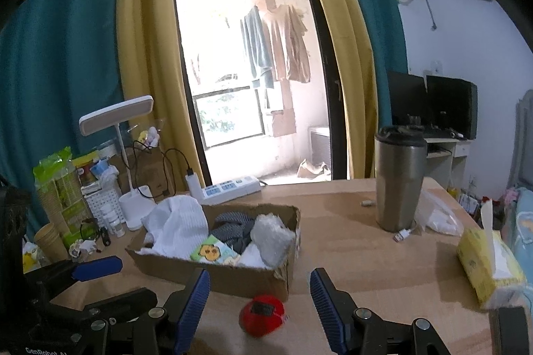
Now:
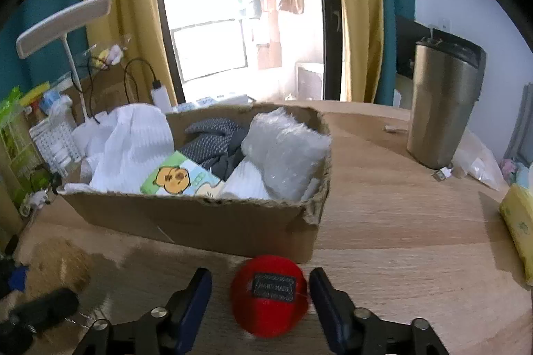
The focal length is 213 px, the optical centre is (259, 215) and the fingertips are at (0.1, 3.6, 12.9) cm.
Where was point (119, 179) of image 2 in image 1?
[172, 248]
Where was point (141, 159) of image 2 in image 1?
[187, 236]
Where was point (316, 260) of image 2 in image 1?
[290, 300]
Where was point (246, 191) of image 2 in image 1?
[251, 262]
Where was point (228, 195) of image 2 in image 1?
[242, 265]
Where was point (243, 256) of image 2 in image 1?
[249, 298]
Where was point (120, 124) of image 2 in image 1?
[173, 212]
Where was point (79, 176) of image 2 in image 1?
[142, 241]
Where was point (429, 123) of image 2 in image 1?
[386, 201]
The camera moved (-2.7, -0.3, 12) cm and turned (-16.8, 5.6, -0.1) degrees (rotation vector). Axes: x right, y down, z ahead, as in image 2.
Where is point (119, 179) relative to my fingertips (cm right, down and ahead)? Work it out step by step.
In image 1: (172, 248)
Lens distortion: too large to triangulate
Depth ≈ 17.3 cm
Right of the camera ≈ -13.6 cm
Down from the camera ≈ -3.5 cm
Offset = (right, down, depth) − fingertips = (-13.6, -3.5, 17.3) − (0.1, 3.6, 12.9) = (-13.7, -7.1, 4.4) cm
Is that point where the fingertips would close? no
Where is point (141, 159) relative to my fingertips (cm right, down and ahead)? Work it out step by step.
In image 1: (187, 236)
Lens distortion: too large to triangulate
Depth ≈ 18.8 cm
Right of the camera ≈ -12.0 cm
Down from the camera ≈ -5.7 cm
Offset = (right, down, depth) − fingertips = (-12.0, -5.7, 18.8) − (0.1, 3.6, 12.9) = (-12.1, -9.3, 5.9) cm
Is that point where the fingertips would close? no
